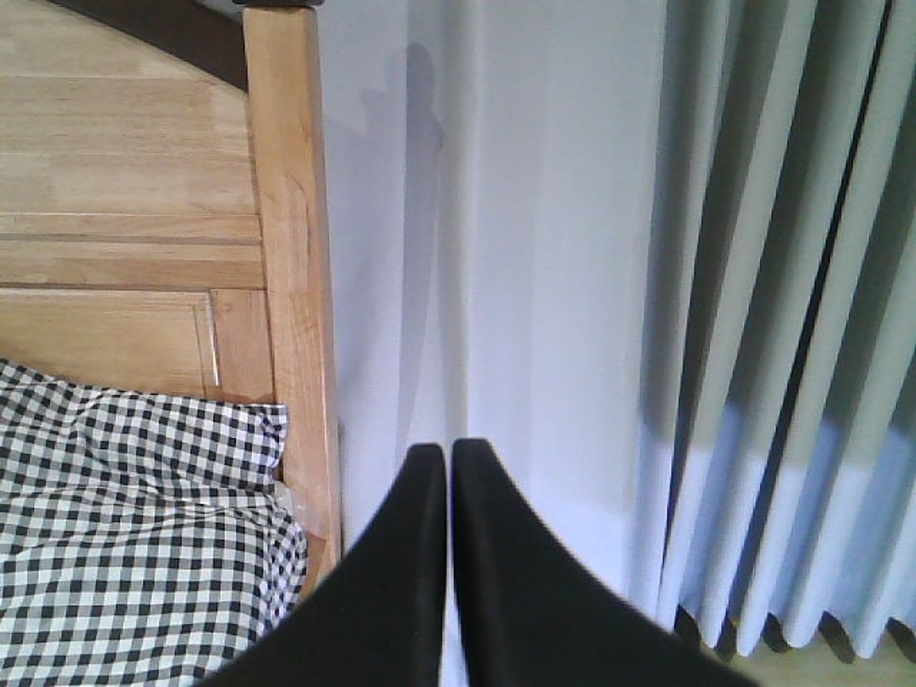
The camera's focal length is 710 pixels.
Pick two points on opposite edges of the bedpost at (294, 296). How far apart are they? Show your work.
True size ≈ 7.0 cm
Endpoints: (269, 298), (330, 294)
Size in the image = sqrt((330 - 269)^2 + (298 - 294)^2) = 61 px
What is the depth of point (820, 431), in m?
1.13
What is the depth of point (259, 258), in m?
0.79
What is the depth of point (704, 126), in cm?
89.2
